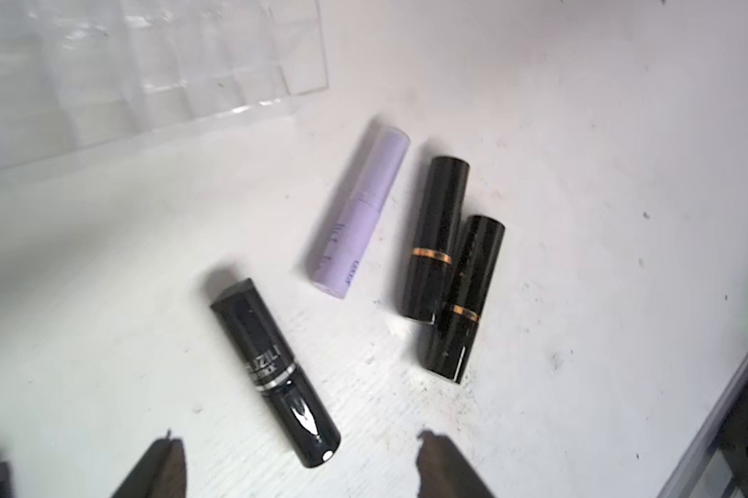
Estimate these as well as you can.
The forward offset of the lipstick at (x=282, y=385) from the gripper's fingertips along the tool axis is 8 centimeters.
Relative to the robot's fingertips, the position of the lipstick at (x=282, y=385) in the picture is higher.
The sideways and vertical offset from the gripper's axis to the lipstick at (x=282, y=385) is 1 centimeter left and 7 centimeters down.
